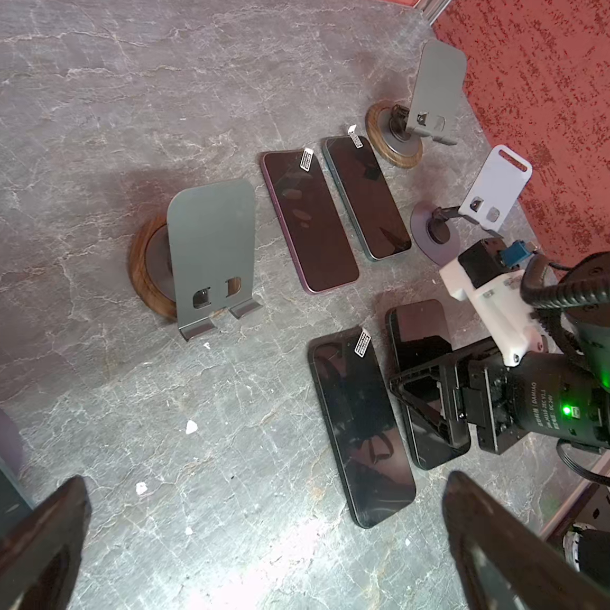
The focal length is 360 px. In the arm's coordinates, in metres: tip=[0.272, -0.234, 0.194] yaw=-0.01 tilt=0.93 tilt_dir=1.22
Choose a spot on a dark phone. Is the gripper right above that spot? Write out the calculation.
Dark phone: at (352, 164)
Spot straight below the gripper: (155, 467)
Error right in the image ≈ 0.191 m
Error up in the image ≈ 0.301 m
Image right, in the arm's axes = (cos(yaw), sin(yaw)) = (cos(-0.01), sin(-0.01)) = (1.000, -0.010)
Image up, in the arm's axes = (-sin(yaw), cos(yaw)) = (0.010, 1.000)
Move = error right × image right + error up × image up = 0.191 × (1.000, -0.010) + 0.301 × (0.010, 1.000) = (0.194, 0.299) m
New position = tip + move = (0.272, -0.234) + (0.194, 0.299) = (0.466, 0.065) m
Length of the move = √(0.194² + 0.299²) = 0.356 m
Lined up (within 0.02 m)? 0.356 ≥ 0.02, so no
